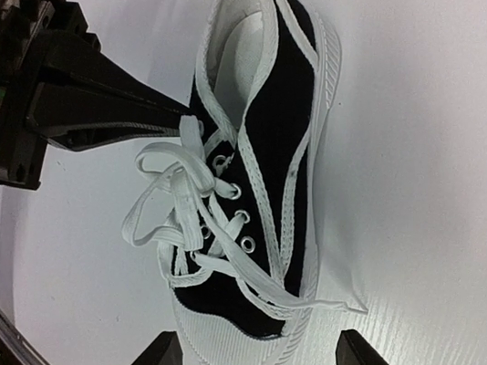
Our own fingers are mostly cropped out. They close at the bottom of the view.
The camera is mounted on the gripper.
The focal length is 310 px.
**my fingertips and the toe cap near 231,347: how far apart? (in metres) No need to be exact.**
roughly 0.09 metres

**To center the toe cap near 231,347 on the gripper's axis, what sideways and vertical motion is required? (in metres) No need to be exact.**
left by 0.02 metres / down by 0.07 metres

